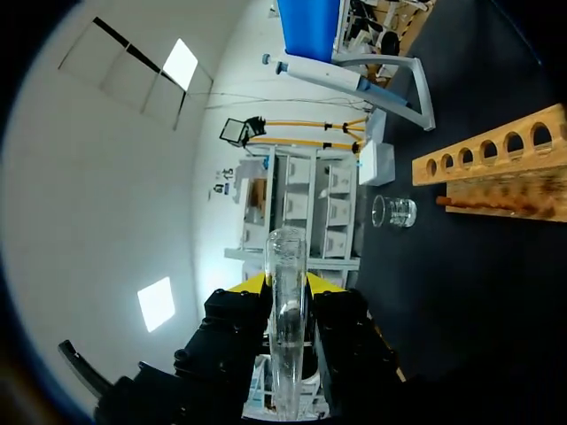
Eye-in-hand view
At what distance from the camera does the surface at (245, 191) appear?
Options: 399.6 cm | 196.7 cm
196.7 cm

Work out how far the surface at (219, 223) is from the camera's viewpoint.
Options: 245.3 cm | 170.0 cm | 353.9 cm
245.3 cm

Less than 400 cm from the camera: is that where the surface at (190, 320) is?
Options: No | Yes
Yes

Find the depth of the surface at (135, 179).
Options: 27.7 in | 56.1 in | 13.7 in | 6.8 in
56.1 in

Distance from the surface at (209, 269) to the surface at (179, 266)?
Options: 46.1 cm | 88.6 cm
46.1 cm

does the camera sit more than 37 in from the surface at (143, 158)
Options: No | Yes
Yes

